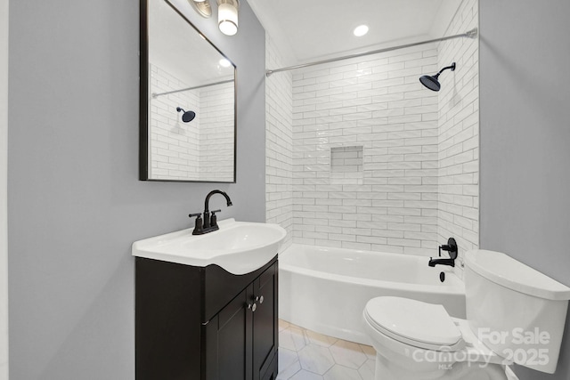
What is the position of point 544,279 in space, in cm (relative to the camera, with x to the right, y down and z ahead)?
(104, 36, 90)

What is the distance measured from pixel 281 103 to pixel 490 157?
77.5 inches

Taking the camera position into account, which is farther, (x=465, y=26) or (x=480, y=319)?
(x=465, y=26)

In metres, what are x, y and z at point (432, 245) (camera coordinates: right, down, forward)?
(1.59, 0.59, 2.44)

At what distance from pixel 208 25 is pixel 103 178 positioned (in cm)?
116

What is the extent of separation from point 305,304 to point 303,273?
0.87 feet

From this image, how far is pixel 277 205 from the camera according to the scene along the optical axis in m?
2.53

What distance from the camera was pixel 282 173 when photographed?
269 centimetres

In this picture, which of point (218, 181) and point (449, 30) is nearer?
point (218, 181)

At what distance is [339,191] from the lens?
280 cm

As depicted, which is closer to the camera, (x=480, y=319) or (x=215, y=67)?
(x=480, y=319)

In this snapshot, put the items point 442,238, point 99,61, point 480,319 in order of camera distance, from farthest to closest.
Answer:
1. point 442,238
2. point 480,319
3. point 99,61

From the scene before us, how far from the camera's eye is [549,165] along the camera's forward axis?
95cm

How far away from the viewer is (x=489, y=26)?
146 cm

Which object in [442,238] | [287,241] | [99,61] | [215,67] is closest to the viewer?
[99,61]

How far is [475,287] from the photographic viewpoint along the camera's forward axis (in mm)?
1121

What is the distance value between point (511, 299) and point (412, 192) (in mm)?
1706

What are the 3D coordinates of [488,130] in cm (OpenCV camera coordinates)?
(131, -38, 146)

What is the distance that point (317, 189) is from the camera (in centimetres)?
289

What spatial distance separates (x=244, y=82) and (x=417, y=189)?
2082 millimetres

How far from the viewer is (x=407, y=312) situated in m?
1.24

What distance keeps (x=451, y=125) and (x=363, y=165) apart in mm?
915

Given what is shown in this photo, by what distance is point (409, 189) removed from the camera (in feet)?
8.25
